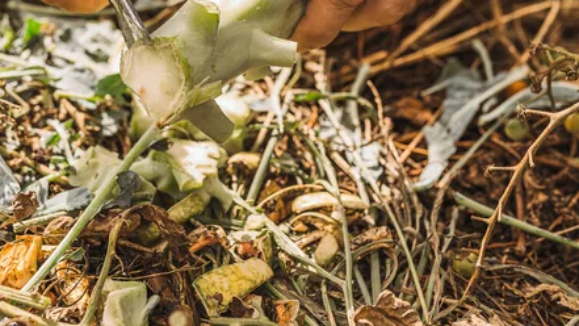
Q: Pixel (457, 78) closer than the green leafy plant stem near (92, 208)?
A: No.
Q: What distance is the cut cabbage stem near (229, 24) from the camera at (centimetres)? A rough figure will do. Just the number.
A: 66
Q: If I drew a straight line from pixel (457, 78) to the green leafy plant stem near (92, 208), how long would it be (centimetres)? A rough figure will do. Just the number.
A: 39
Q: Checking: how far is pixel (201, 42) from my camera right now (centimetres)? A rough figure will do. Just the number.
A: 64
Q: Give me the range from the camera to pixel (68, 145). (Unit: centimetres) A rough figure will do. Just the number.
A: 74
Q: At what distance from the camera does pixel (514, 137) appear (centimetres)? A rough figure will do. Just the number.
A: 78
